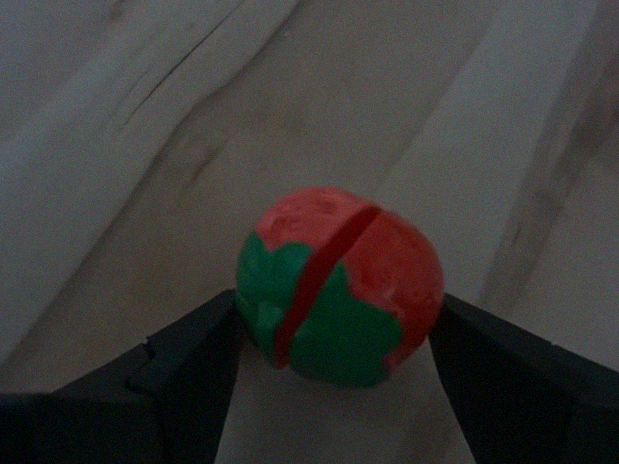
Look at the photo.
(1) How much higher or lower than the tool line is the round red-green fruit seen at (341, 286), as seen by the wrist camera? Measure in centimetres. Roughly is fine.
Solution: 2 up
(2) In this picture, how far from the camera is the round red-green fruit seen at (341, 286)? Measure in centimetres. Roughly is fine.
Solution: 8
